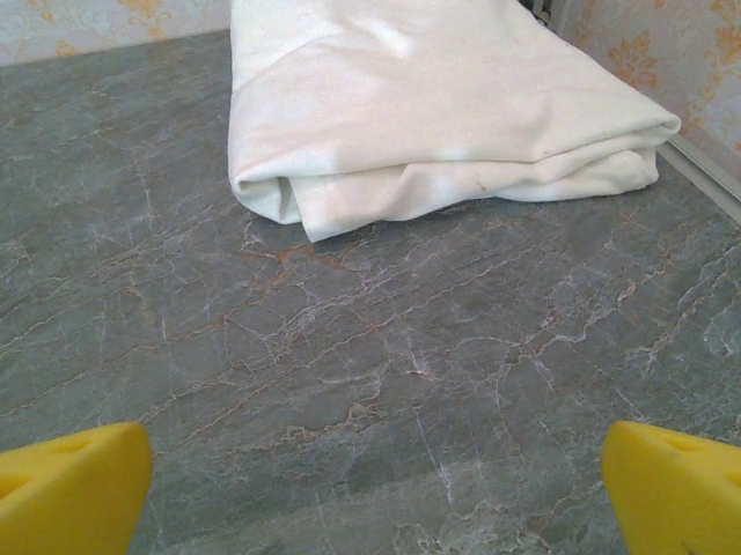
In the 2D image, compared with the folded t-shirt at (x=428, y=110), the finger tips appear lower.
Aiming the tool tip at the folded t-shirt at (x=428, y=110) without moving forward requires 27mm right and 47mm up.
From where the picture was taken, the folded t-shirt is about 232mm away.
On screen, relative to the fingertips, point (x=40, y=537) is lower.
